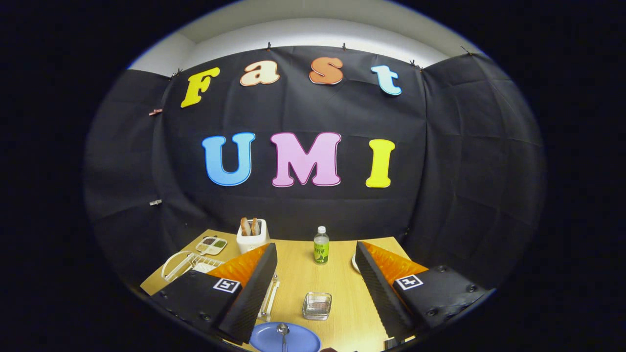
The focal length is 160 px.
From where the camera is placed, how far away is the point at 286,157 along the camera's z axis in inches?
31.28

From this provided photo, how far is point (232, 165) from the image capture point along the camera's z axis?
774 mm

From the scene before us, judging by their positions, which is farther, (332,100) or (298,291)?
(332,100)

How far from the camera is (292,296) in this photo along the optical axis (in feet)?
1.345

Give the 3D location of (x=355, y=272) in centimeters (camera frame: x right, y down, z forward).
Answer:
(15.2, 41.2, 53.1)

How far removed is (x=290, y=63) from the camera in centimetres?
68.1

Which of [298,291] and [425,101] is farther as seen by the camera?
[425,101]

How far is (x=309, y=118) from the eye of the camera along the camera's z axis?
0.769 metres

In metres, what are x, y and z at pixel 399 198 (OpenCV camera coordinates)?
(0.511, 0.117, 0.902)

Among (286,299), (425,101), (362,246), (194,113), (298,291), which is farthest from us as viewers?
(425,101)

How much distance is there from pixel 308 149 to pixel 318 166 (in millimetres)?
110

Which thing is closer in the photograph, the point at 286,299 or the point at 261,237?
the point at 286,299

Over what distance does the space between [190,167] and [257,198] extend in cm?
50.0

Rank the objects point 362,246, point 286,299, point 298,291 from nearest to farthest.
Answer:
1. point 362,246
2. point 286,299
3. point 298,291

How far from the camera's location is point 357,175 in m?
0.845

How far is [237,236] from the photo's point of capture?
21.74 inches

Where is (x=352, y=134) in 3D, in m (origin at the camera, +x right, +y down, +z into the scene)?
(0.189, -0.290, 0.803)

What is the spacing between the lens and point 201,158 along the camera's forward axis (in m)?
0.745

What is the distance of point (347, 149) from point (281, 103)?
1.502ft

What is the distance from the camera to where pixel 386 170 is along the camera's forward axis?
2.820ft

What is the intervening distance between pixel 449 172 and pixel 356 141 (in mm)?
633

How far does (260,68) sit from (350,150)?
0.800 meters

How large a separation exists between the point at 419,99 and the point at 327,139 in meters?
0.769
